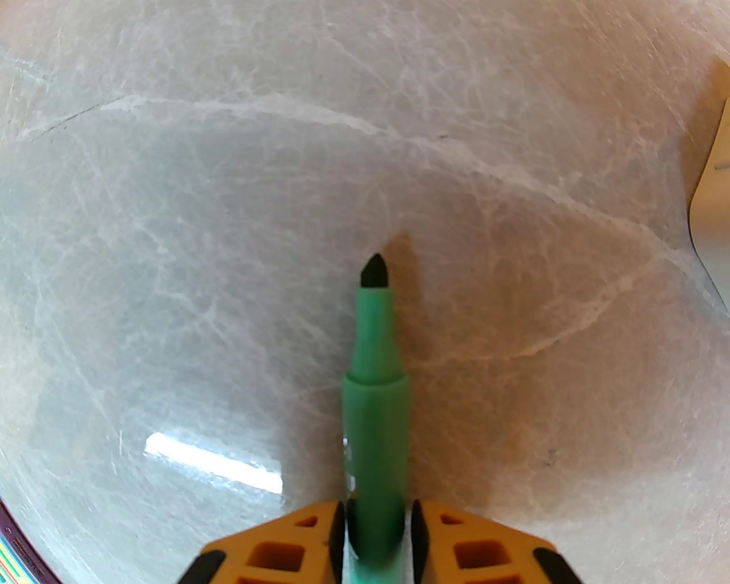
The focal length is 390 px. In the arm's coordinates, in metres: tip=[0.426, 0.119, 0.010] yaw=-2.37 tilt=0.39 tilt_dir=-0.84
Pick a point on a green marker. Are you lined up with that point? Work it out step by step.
Green marker: pixel (376, 421)
Going straight down, the gripper lands at: (376, 504)
Gap right in the image ≈ 0.000 m
Gap up in the image ≈ 0.027 m
Image right, in the arm's axes = (cos(yaw), sin(yaw)) = (cos(-2.37), sin(-2.37)) = (-0.717, -0.697)
Image up, in the arm's axes = (-sin(yaw), cos(yaw)) = (0.697, -0.717)
Move = gap right * image right + gap up * image up = 0.000 * (-0.717, -0.697) + 0.027 * (0.697, -0.717) = (0.019, -0.019) m
Goal = tip + move = (0.426, 0.119) + (0.019, -0.019) = (0.445, 0.100) m
Length of the move = sqrt(0.019^2 + (-0.019)^2) = 0.027 m
Lined up (within 0.02 m)? 0.027 >= 0.02, so no
